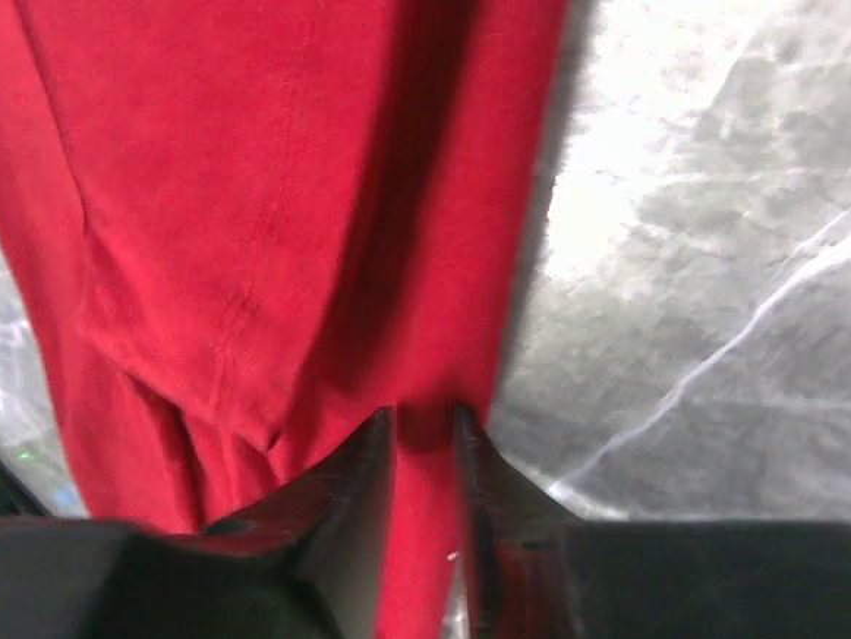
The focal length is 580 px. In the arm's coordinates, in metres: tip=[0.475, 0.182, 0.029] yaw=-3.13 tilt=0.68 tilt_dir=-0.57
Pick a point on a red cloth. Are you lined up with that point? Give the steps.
Red cloth: at (254, 204)
Where the gripper would land if it went straight down: (423, 420)
Error right in the picture: about -0.042 m
Error up in the picture: about 0.051 m
Picture right, in the arm's axes = (cos(yaw), sin(yaw)) = (cos(-3.13), sin(-3.13)) = (-1.000, -0.012)
Picture up, in the arm's axes = (-sin(yaw), cos(yaw)) = (0.012, -1.000)
Move = error right * picture right + error up * picture up = -0.042 * (-1.000, -0.012) + 0.051 * (0.012, -1.000) = (0.043, -0.050) m
Goal = tip + move = (0.475, 0.182) + (0.043, -0.050) = (0.518, 0.132) m
Distance to move = sqrt(0.043^2 + (-0.050)^2) = 0.066 m
Lined up (within 0.02 m)? 0.066 >= 0.02, so no
